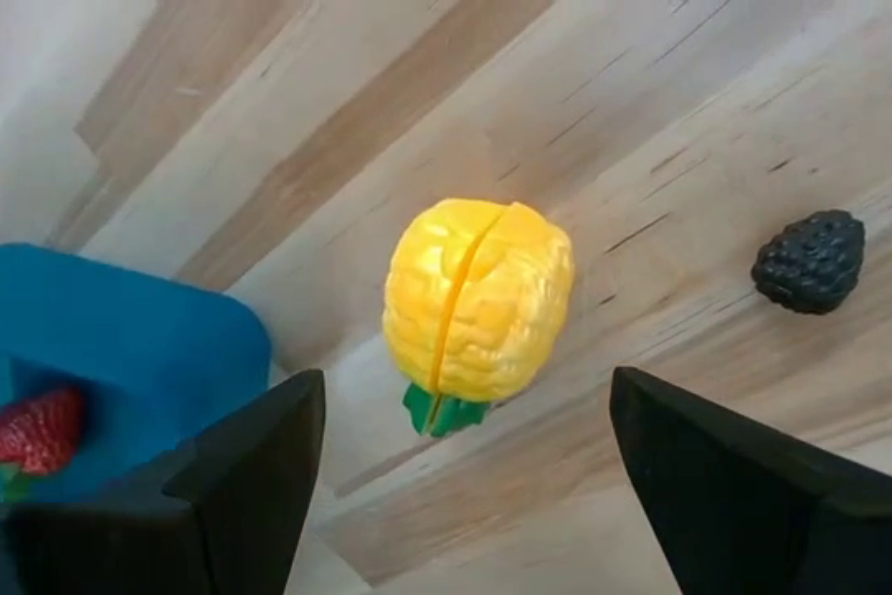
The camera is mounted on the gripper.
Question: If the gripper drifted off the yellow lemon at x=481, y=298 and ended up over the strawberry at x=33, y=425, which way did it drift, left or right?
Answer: Left

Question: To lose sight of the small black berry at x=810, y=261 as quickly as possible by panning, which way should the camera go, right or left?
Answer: Left

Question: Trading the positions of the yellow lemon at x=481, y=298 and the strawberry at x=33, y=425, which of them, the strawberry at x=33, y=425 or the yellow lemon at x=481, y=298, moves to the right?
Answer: The strawberry

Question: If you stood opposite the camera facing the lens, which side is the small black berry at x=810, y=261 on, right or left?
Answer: Left

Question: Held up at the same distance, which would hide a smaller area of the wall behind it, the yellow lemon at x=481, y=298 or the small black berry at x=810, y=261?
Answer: The small black berry

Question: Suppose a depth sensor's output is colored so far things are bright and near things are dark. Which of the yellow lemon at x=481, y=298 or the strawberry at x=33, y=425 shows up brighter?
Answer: The strawberry

